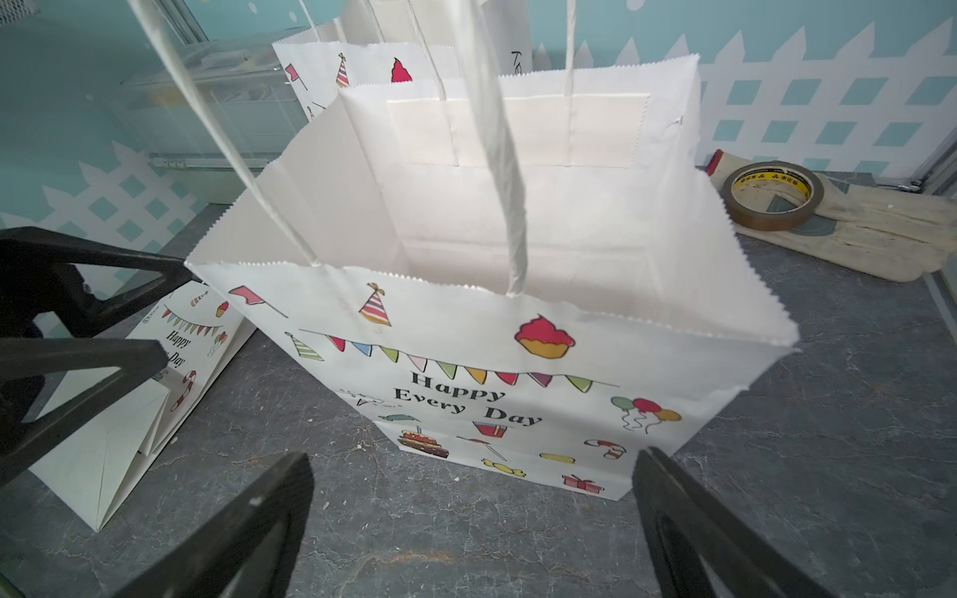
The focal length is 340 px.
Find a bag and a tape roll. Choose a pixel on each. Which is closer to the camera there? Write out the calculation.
Bag: at (403, 231), depth ≈ 30.4 cm
Tape roll: at (785, 173), depth ≈ 42.7 cm
Comparison: 30.4 < 42.7
Closer to the camera: bag
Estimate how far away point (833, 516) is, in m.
0.26
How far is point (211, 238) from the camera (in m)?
0.16
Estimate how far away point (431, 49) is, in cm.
23.9
